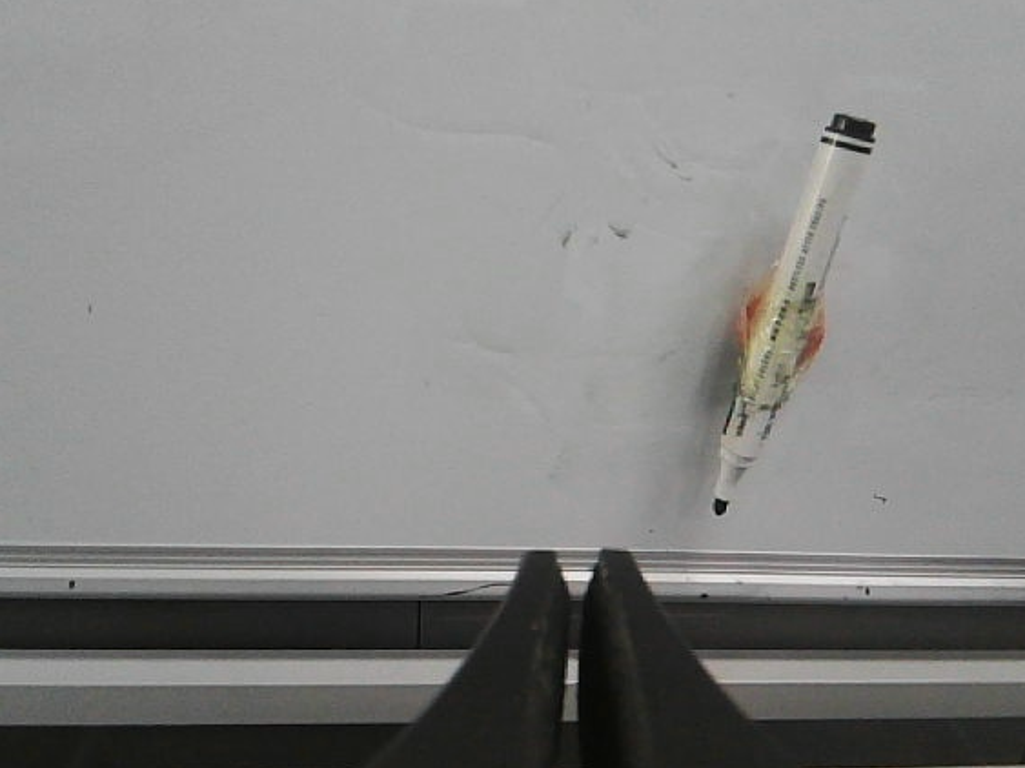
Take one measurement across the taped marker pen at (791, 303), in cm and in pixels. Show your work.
Physical span ≈ 11.6 cm
Endpoints: (744, 472), (844, 114)
Span in the image = √((844 − 744)² + (472 − 114)²) = 372 px
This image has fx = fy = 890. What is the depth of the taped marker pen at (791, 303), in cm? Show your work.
Distance = focal length × physical span ÷ span in the image = 890 × 11.6 ÷ 372 = 27.8 cm
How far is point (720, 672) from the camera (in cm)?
35.1
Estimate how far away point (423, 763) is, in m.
0.068
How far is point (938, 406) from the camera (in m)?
0.322
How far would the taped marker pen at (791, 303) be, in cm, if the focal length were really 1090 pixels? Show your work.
Distance = focal length × physical span ÷ span in the image = 1090 × 11.6 ÷ 372 = 34.0 cm
